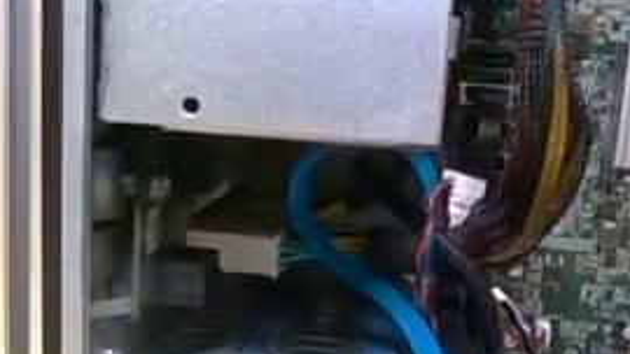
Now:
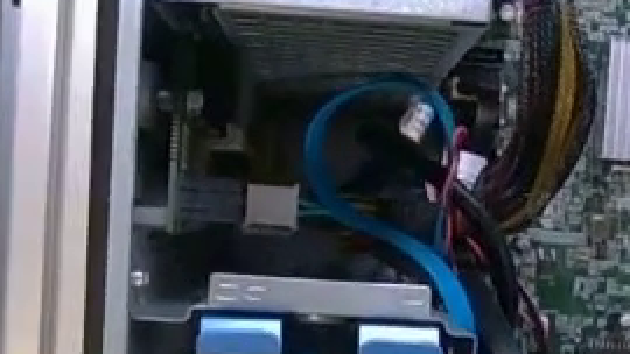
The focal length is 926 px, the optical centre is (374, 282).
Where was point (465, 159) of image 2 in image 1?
[462, 185]
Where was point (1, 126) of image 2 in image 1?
[16, 115]
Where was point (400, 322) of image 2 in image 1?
out of view
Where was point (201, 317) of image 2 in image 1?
out of view
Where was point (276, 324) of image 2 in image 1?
out of view
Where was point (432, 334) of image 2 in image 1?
out of view
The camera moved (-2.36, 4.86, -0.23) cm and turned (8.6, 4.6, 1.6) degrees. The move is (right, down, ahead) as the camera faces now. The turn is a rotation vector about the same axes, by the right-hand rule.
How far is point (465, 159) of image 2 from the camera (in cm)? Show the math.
Match in image 1: (462, 185)
Lens distortion: small
Without the rotation = (462, 185) rotated by (-8.6, -4.6, -1.6) degrees = (386, 323)
Parallax in y = 323 - 159 = 164 px
Pixels from centre = 323 - 282 = 41 px
Depth = (focal length * move down - pixels from centre * move ahead) / parallax = (926 * 4.86 - 41 * (-0.23)) / 164 = (4500.36 - (-9.43)) / 164 = 4509.79 / 164 = 27.5 cm
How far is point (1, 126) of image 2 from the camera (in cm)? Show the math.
Match in image 1: (16, 115)
Lens distortion: small
Without the rotation = (16, 115) rotated by (-8.6, -4.6, -1.6) degrees = (-69, 264)
Parallax in y = 264 - 126 = 138 px
Pixels from centre = 264 - 282 = -18 px
Depth = (focal length * move down - pixels from centre * move ahead) / parallax = (926 * 4.86 - (-18) * (-0.23)) / 138 = (4500.36 - 4.14) / 138 = 4496.22 / 138 = 32.6 cm
